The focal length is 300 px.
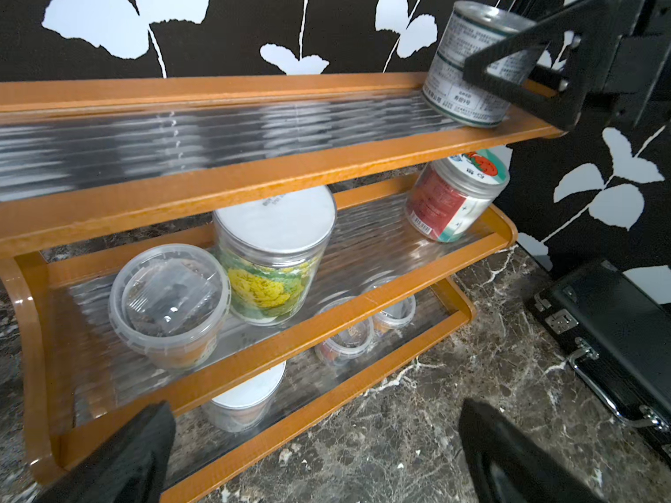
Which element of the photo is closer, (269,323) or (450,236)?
(269,323)

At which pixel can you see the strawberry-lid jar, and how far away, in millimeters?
(451, 201), 328 millimeters

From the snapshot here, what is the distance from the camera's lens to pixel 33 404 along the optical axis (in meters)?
0.161

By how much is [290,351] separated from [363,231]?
16.4cm

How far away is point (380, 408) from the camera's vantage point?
389 mm

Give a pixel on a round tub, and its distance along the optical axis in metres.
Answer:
(172,302), 0.178 metres

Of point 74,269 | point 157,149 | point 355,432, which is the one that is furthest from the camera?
point 355,432

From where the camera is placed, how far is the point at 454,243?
0.380 m

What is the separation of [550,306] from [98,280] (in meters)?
0.633

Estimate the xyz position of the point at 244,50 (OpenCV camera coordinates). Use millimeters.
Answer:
(-124, -255, 392)

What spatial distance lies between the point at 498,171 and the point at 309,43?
12.46 inches

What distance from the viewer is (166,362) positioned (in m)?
0.189

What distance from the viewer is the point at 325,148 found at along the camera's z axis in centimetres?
17.9

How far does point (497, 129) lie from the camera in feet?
0.851

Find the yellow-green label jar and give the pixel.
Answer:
(272, 265)

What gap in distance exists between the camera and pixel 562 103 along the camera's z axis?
0.613ft

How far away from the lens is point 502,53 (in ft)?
0.655

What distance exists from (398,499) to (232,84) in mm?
414

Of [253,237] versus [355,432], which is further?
[355,432]

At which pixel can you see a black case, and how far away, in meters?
(635, 357), 0.476 meters

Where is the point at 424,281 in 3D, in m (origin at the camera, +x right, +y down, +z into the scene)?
(0.092, 0.030, 0.320)
